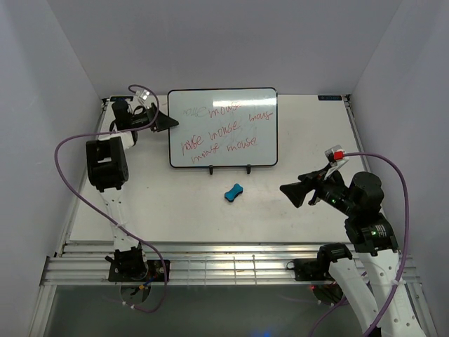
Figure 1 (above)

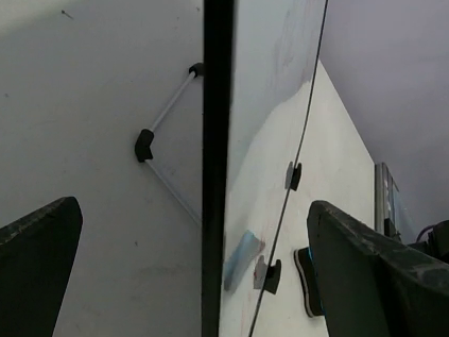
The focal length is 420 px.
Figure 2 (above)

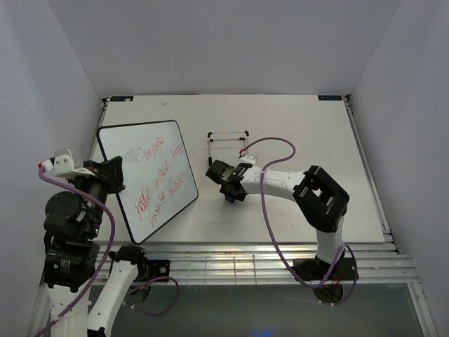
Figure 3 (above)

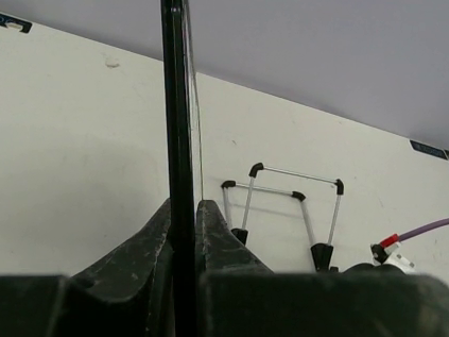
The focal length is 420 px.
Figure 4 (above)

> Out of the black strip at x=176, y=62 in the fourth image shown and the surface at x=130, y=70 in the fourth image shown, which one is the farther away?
The surface at x=130, y=70 in the fourth image shown, by depth.
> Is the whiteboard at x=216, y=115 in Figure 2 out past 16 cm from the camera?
No
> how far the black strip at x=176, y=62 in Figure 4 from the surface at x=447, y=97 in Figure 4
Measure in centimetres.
~97.5 cm
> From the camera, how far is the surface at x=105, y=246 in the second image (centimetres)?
Its depth is about 25.0 cm.
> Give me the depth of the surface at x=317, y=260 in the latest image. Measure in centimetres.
About 65.8 cm.
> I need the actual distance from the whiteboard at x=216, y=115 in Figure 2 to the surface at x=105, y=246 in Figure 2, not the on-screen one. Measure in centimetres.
It's about 18.6 cm.
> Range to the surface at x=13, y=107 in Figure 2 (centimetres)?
I'd estimate 22.7 cm.
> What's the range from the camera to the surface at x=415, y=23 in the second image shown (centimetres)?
The depth is 81.0 cm.
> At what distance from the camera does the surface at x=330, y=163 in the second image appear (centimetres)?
Somewhere near 67.6 cm.
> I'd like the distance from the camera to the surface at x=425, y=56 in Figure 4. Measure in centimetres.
Its depth is about 84.7 cm.
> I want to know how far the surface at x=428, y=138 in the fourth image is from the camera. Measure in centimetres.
Estimated at 104.1 cm.
